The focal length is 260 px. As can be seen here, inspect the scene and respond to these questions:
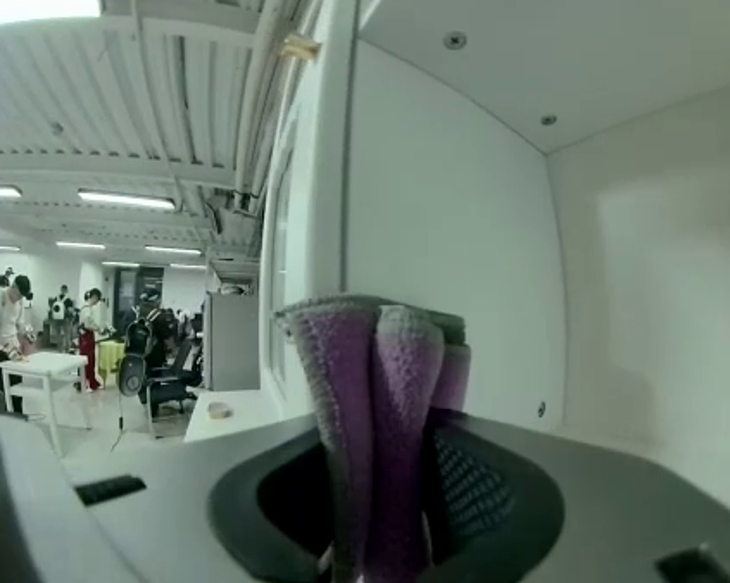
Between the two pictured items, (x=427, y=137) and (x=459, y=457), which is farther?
(x=427, y=137)

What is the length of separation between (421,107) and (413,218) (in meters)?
0.087

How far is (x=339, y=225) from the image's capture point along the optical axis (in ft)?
0.393

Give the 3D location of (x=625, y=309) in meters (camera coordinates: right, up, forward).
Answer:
(0.239, -0.020, 0.174)

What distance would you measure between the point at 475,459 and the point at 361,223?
108 millimetres

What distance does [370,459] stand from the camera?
83 mm

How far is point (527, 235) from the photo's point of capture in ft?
0.657

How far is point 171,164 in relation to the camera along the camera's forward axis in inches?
91.36

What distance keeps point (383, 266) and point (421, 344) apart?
0.164 feet

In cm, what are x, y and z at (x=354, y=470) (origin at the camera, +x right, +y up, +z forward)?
(-0.4, -6.1, 8.0)

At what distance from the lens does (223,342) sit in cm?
216.6

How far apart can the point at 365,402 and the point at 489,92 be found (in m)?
0.240

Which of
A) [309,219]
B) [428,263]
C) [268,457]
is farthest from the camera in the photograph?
[428,263]

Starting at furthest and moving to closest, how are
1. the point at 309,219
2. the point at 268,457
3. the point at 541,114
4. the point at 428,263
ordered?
the point at 541,114
the point at 428,263
the point at 309,219
the point at 268,457

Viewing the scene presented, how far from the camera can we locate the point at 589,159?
19.3 centimetres

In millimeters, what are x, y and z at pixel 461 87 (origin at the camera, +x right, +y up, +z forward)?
(75, 164, 165)

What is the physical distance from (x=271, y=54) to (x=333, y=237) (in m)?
1.500

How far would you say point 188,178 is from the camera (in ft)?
7.961

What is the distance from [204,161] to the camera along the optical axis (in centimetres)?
244.9

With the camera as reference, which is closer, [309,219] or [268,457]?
[268,457]

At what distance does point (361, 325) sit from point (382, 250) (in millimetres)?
50

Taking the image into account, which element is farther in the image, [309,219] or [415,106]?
[415,106]

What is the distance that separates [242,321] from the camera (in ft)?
7.420
